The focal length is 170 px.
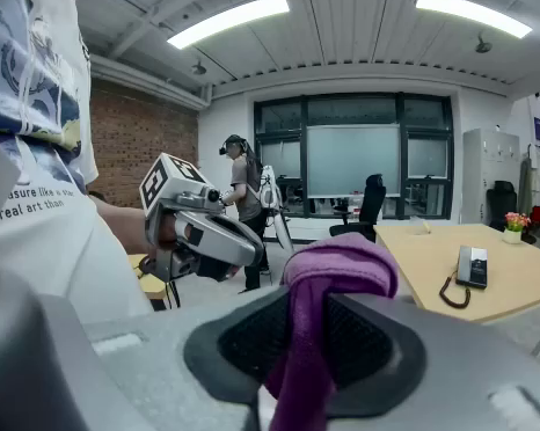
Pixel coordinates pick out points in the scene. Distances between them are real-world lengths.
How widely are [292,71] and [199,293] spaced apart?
3245 millimetres

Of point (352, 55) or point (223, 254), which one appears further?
point (352, 55)

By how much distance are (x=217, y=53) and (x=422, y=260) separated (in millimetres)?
3028

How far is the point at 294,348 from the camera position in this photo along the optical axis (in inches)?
3.85

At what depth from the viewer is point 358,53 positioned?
161.3 centimetres

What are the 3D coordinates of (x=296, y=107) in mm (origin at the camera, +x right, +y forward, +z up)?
(392, 2727, 1880)

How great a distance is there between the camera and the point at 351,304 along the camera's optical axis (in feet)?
0.242

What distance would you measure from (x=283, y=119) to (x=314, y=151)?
815 millimetres

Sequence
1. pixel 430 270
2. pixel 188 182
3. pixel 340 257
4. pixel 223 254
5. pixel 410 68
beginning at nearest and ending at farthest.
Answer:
pixel 340 257 → pixel 223 254 → pixel 188 182 → pixel 430 270 → pixel 410 68

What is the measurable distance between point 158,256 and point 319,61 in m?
2.960

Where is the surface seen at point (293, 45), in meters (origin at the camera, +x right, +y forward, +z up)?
(0.191, 1.665, 2.129)

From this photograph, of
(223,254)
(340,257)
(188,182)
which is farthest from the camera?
(188,182)

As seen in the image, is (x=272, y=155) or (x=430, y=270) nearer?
(x=430, y=270)

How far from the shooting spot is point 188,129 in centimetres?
294.6

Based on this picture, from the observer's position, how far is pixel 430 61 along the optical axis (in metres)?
1.283

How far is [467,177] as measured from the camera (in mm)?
1476

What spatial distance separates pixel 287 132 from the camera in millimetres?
2829

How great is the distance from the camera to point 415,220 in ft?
2.912

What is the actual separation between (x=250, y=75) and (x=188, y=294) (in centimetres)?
321.6

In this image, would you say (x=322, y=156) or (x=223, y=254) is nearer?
(x=223, y=254)

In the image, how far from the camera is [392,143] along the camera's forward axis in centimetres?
223.4

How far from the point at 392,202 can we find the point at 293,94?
8.155ft

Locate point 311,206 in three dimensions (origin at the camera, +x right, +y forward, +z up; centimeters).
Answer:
(70.3, 297.1, 14.7)
